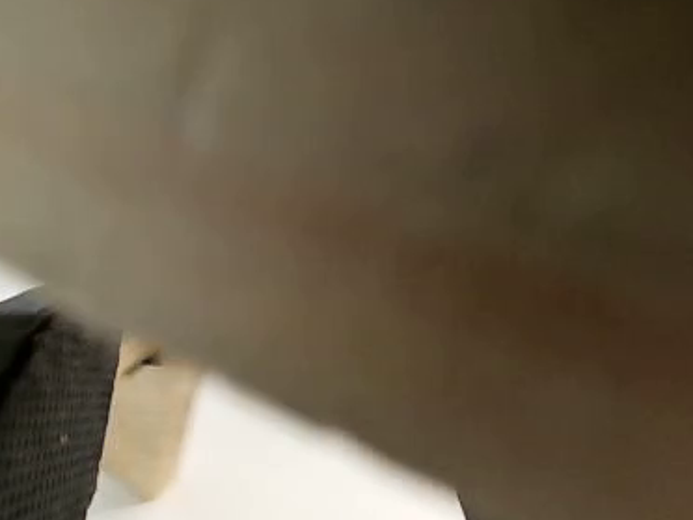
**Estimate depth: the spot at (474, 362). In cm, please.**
5.6 cm

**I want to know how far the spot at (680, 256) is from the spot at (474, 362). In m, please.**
0.019 m

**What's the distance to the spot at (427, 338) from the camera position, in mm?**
57 mm

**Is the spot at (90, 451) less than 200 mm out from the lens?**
yes

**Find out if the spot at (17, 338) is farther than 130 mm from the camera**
no

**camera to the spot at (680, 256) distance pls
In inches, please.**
2.1 in

